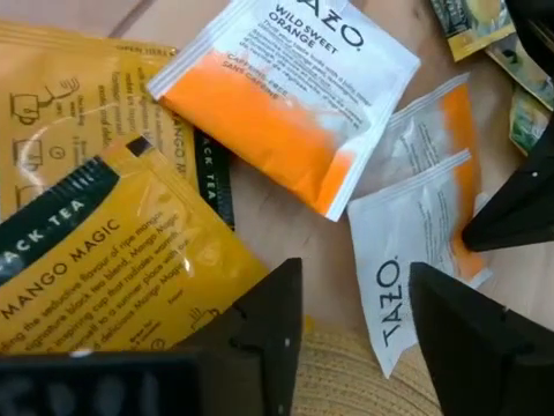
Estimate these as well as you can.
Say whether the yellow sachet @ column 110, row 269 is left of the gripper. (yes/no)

Yes.

